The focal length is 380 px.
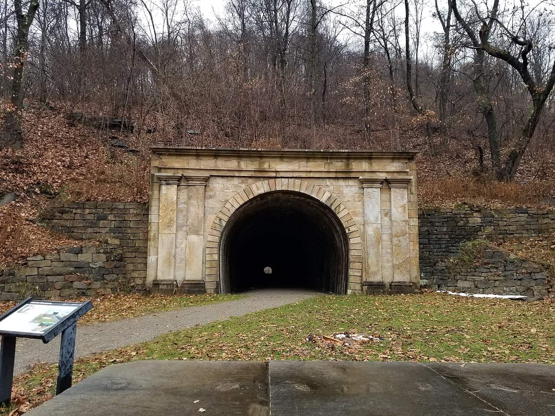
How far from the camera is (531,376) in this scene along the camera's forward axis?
13.0 ft

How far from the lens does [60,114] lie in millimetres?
22359

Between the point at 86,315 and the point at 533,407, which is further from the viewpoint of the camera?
the point at 86,315

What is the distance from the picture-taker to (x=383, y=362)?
4.38m

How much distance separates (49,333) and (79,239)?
1108cm

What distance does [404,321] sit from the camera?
8273mm

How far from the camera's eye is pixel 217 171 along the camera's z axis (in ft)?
42.8

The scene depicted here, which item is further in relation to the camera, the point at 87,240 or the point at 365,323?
the point at 87,240

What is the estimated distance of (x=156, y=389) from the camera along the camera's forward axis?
133 inches

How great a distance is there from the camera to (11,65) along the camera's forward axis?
13641 mm

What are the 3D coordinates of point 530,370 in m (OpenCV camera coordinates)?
(2.80, 1.80, 4.20)

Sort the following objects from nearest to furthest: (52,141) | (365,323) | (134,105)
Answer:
(365,323), (52,141), (134,105)

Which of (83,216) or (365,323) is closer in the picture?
(365,323)

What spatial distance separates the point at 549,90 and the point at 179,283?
702 inches

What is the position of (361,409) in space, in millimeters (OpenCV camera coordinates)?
(643, 1540, 2904)

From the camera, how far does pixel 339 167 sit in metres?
13.3

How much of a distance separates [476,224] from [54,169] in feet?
59.6

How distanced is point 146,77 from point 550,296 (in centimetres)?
2329

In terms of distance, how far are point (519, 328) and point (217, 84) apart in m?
19.8

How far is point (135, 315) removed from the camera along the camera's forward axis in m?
9.50

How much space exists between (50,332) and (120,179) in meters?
15.1

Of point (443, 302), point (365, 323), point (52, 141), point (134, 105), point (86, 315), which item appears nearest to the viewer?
point (365, 323)

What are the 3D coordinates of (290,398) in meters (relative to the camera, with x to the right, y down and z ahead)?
(0.10, 1.56, 3.12)
